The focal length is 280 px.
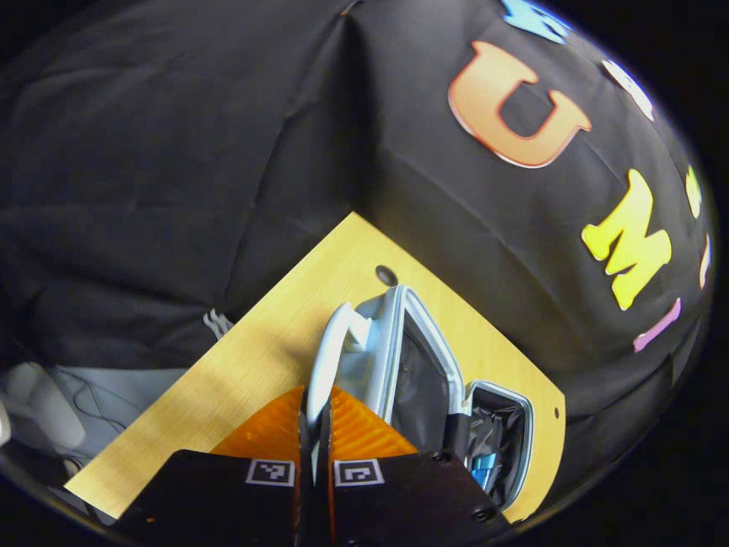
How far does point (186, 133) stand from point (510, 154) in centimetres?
60.1

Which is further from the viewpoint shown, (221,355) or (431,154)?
(431,154)

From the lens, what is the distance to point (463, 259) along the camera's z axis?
56.9cm

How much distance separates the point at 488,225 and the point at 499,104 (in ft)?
0.952

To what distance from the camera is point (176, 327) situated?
544 millimetres

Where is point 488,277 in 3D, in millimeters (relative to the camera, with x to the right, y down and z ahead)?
(288, 9, 575)

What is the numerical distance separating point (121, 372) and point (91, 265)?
1.018 feet

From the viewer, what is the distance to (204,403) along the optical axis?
165 mm

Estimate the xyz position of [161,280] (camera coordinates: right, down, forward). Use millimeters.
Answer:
(-467, 19, 491)

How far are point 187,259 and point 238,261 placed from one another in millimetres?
133

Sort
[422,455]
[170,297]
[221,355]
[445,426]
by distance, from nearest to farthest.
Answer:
1. [422,455]
2. [221,355]
3. [445,426]
4. [170,297]

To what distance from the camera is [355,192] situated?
1.821ft

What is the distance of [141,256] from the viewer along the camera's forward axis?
0.428 metres

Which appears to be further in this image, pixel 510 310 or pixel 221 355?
pixel 510 310

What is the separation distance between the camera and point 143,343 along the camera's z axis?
472mm

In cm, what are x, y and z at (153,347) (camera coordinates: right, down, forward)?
(-51.3, 21.3, 48.5)

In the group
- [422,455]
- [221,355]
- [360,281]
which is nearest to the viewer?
[422,455]

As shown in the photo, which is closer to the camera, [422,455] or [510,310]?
[422,455]

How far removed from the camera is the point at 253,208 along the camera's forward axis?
21.57 inches

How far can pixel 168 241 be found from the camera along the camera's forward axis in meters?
0.457

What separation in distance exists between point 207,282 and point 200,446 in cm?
54.5

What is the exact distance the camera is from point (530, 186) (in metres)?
0.440

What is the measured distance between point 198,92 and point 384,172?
0.396 metres
